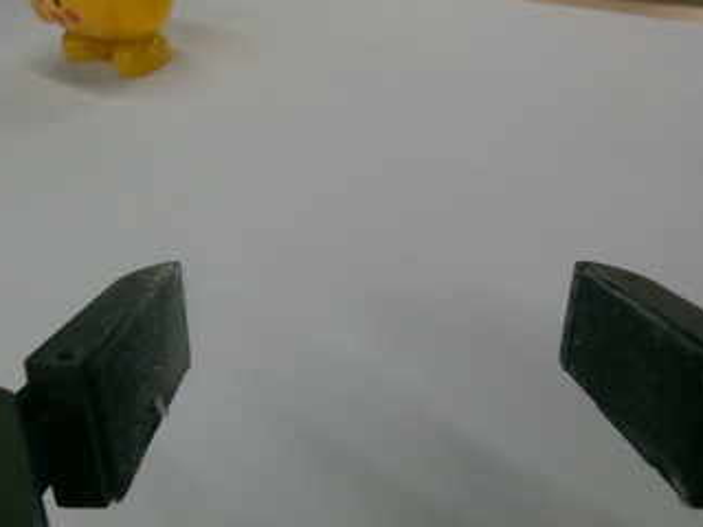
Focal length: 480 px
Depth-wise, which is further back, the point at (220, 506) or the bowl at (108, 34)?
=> the bowl at (108, 34)
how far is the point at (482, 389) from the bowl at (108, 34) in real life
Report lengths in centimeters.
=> 30.7 cm
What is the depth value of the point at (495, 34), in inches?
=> 12.3 in
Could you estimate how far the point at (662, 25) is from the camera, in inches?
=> 11.9 in
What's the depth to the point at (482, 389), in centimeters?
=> 13.2 cm
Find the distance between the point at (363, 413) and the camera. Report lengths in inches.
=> 5.1 in
